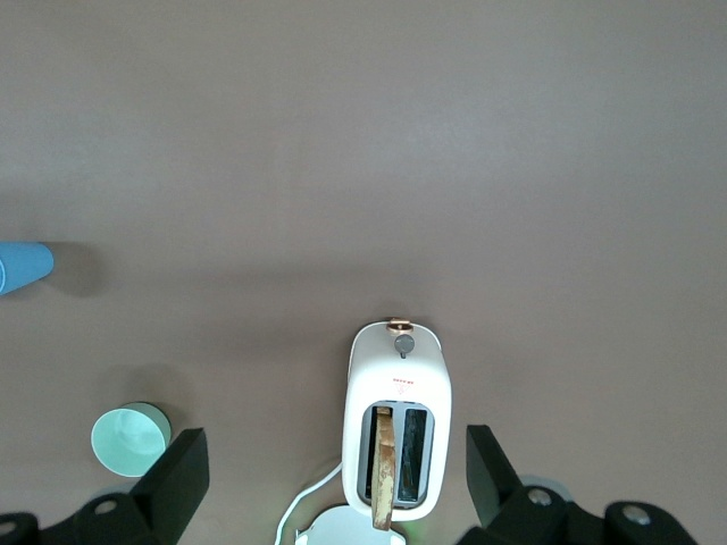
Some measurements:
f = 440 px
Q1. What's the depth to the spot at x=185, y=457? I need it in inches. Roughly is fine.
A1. Estimated at 5 in.

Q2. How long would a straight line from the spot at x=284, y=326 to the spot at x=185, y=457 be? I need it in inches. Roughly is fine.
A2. Somewhere around 22 in.

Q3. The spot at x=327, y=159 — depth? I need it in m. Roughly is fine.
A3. Its depth is about 0.64 m.

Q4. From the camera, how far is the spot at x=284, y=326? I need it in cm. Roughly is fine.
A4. Its depth is about 69 cm.

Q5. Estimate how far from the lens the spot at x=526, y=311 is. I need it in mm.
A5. 666 mm from the camera.

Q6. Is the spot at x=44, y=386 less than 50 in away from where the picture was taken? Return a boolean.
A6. True

